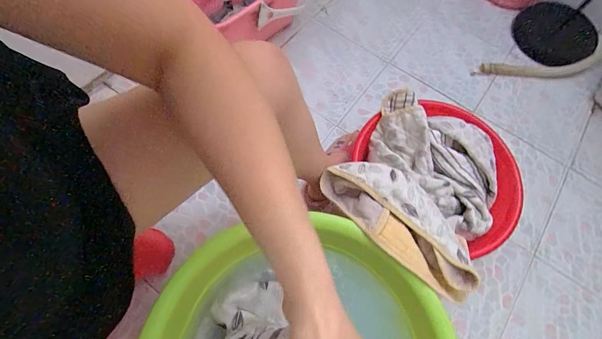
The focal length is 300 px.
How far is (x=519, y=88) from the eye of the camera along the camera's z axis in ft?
2.915

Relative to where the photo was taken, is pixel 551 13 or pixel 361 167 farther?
pixel 551 13

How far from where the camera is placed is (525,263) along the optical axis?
0.706 metres

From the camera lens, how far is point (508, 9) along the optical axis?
100.2 cm

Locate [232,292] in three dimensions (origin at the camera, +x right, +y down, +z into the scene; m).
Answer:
(-0.122, 0.221, 0.541)

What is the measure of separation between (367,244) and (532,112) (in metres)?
0.712

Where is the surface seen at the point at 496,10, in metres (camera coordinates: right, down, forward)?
(0.650, -0.524, 1.006)

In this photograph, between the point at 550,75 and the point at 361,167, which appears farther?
the point at 550,75

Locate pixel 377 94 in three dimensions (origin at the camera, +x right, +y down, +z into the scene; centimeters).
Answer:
(22.7, -21.8, 89.6)

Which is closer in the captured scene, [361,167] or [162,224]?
[361,167]

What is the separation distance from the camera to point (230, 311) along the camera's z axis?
524 mm

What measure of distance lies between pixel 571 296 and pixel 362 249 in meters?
0.556

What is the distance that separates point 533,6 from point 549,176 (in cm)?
56.0

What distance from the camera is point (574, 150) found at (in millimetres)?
846

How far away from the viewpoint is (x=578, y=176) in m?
0.821

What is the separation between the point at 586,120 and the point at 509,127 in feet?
0.828

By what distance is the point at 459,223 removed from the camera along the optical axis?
1.986 feet

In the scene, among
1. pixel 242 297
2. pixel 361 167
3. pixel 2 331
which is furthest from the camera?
pixel 361 167

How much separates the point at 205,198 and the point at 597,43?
1293 millimetres

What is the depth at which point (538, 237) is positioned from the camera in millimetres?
733

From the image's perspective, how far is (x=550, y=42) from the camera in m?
1.002

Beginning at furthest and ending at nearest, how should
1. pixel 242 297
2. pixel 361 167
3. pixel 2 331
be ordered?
pixel 361 167 → pixel 242 297 → pixel 2 331

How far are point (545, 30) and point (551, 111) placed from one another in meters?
0.313
